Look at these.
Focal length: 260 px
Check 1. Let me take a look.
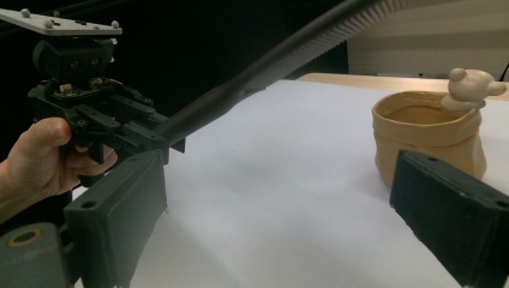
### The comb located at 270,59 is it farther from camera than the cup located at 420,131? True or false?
False

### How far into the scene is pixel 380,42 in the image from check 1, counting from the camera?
About 58.4 in

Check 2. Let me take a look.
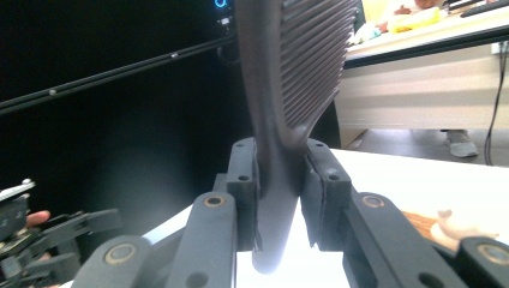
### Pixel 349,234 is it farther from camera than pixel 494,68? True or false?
False

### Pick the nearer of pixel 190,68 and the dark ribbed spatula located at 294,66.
The dark ribbed spatula located at 294,66

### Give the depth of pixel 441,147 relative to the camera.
About 58.4 in

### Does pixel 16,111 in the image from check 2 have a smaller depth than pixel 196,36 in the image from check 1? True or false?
True

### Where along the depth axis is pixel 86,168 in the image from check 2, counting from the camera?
About 43.0 in

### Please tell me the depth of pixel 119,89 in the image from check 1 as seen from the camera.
About 9.7 in

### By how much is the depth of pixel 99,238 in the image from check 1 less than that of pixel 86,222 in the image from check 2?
10.1 in

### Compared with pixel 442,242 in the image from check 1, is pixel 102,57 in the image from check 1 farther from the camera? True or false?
True

